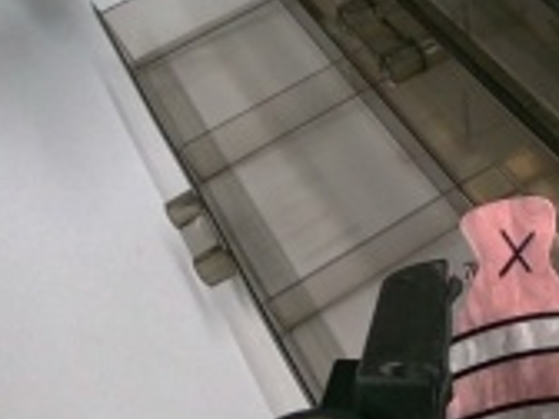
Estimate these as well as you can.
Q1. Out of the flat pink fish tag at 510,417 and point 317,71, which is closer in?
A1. the flat pink fish tag at 510,417

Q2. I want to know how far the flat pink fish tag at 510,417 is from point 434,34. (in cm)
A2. roughly 12.3 centimeters

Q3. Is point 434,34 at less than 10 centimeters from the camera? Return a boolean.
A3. false

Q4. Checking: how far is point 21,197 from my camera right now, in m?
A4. roughly 0.288 meters

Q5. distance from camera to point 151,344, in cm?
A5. roughly 23.2 centimeters

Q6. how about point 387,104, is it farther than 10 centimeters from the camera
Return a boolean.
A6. true

